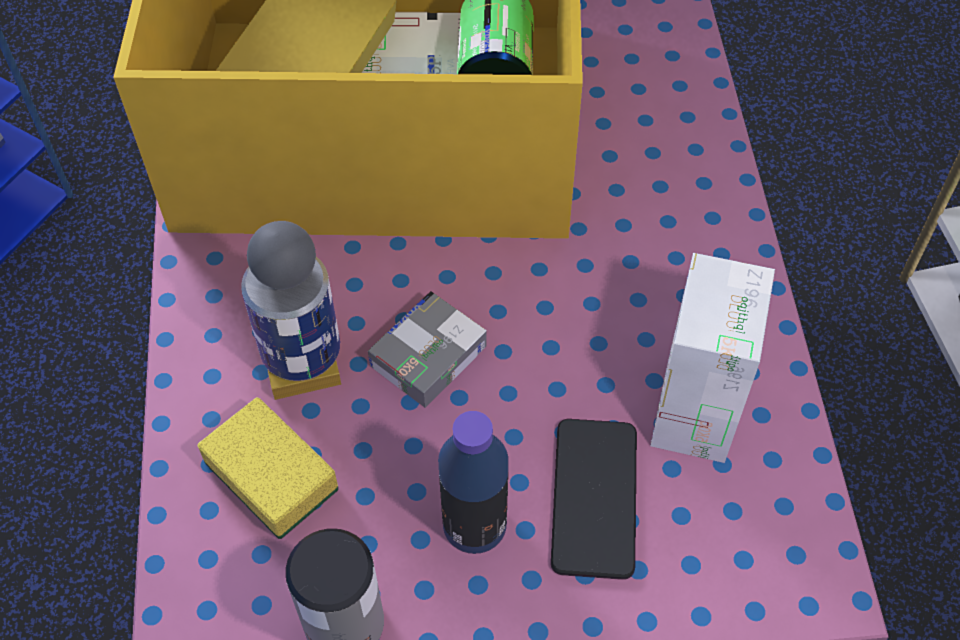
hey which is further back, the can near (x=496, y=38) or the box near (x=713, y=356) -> The can
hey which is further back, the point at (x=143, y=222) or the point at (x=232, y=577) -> The point at (x=143, y=222)
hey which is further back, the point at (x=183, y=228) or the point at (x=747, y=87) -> The point at (x=747, y=87)
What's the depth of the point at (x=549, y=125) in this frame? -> 1.116 m
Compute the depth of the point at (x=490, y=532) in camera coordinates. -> 1.044 m
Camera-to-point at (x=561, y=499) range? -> 1.092 m
